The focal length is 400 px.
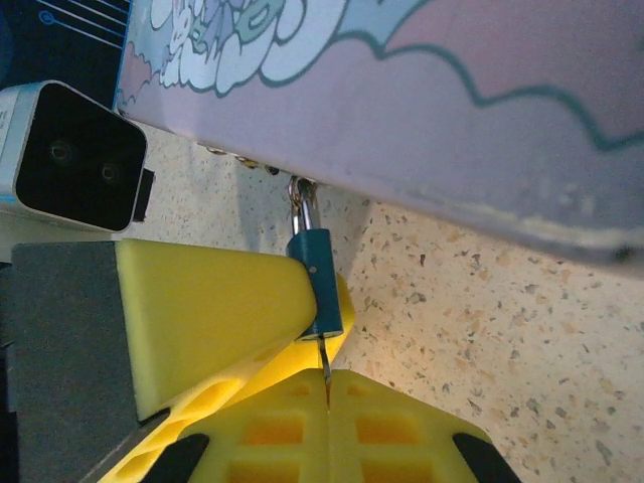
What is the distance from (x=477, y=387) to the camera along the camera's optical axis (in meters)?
0.103

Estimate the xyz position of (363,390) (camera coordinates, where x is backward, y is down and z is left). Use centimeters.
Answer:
(-8.0, 3.0, -0.8)

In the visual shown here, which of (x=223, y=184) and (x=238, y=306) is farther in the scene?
(x=223, y=184)

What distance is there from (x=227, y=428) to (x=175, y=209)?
26.0cm

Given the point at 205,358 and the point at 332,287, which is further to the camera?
the point at 332,287

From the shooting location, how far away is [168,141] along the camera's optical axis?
0.338 metres

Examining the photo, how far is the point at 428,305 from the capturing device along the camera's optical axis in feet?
0.389

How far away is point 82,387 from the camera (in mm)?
73

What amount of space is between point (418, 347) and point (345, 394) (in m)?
0.048

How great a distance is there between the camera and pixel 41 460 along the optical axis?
0.073 metres

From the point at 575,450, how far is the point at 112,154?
0.164 meters

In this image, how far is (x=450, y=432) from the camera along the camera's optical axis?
64mm

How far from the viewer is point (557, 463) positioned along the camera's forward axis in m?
0.087

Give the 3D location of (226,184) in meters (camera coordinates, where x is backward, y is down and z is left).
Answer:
(-0.236, -0.037, 0.058)

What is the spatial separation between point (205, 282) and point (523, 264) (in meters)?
0.077

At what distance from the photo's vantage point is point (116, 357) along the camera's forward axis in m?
0.071

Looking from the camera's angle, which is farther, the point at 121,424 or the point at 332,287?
the point at 332,287

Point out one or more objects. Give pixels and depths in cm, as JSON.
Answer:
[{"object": "key", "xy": [323, 365], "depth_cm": 9.1}]
